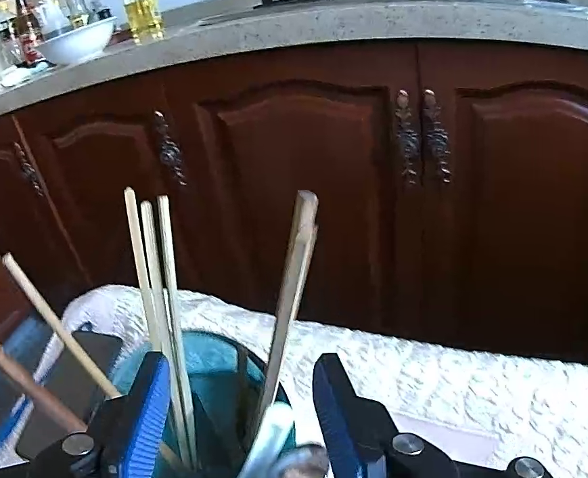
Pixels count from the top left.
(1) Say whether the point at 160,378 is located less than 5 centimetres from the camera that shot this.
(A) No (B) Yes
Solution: (A) No
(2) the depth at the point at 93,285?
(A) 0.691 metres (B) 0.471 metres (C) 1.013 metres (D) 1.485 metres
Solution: (C) 1.013 metres
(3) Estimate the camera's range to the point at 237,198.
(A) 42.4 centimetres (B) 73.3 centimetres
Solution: (B) 73.3 centimetres
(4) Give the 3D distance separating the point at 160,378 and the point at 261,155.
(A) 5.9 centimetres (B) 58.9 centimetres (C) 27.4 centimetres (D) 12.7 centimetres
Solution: (B) 58.9 centimetres
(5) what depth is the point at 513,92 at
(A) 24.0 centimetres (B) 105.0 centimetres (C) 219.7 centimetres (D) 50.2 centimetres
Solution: (D) 50.2 centimetres
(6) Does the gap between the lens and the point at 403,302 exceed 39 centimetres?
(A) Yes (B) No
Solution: (A) Yes
